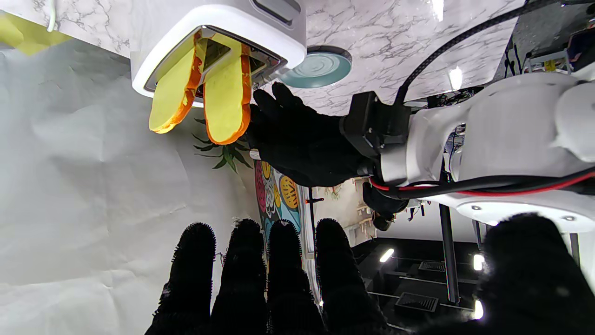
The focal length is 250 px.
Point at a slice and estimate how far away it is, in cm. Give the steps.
Location: (228, 85)
Endpoints: (227, 64), (227, 144)
Span in pixels = 144 - 64 = 80 px
True span ~ 8.7 cm
Depth = focal length * true span / span in pixels = 250 * 8.7 / 80 = 27.2 cm
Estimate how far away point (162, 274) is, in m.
0.740
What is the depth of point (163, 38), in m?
0.230
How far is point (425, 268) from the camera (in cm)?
488.5
